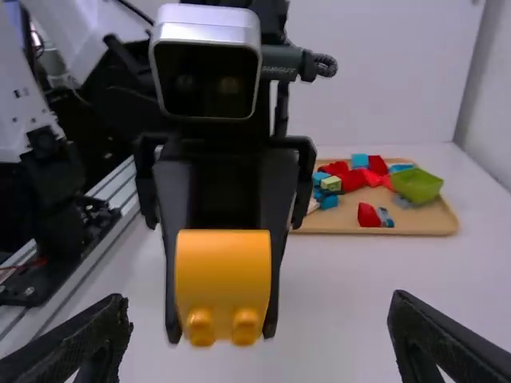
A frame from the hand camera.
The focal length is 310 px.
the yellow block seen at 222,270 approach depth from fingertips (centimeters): 1.4
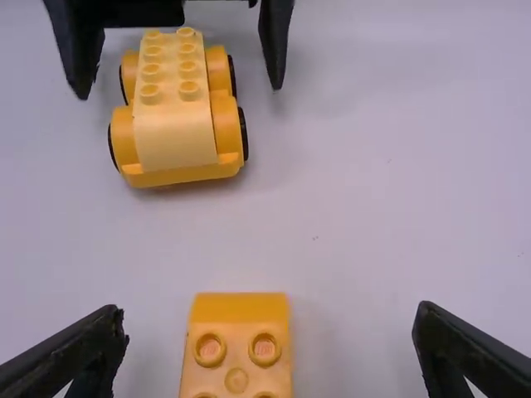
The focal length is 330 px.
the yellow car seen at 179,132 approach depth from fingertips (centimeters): 6.3
